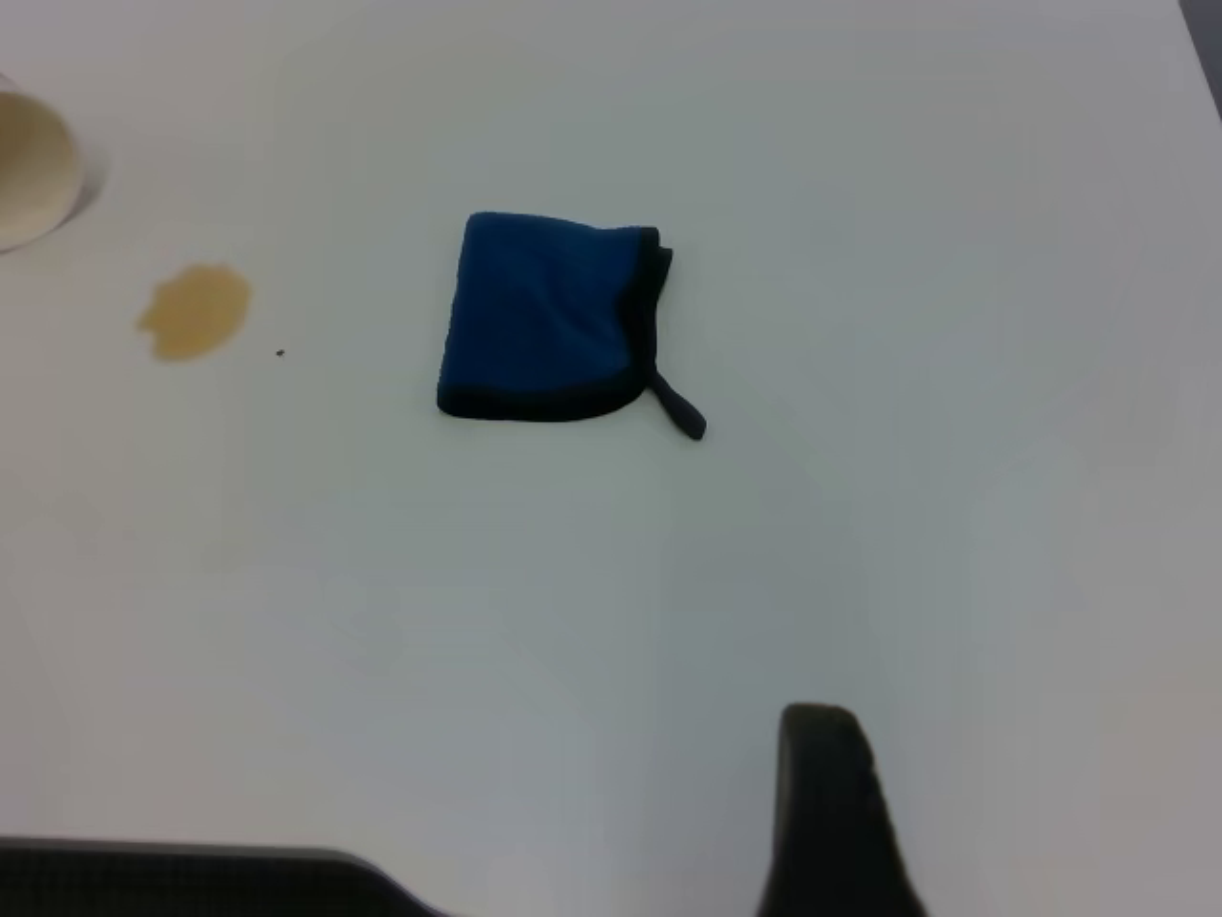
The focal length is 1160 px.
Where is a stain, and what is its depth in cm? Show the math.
Position in the image: (195, 314)
Opposite edges: (152, 336), (247, 281)
Span in the image = √((247 − 152)² + (336 − 281)²) = 110 px
Actual span ≈ 5.6 cm
Distance from the camera = focal length × actual span ÷ span in the image = 1160 × 5.6 ÷ 110 = 59.1 cm
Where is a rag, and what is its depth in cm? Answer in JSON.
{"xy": [545, 316], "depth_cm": 58.6}
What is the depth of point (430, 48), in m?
0.71
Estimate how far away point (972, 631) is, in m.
0.50
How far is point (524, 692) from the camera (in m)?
0.49
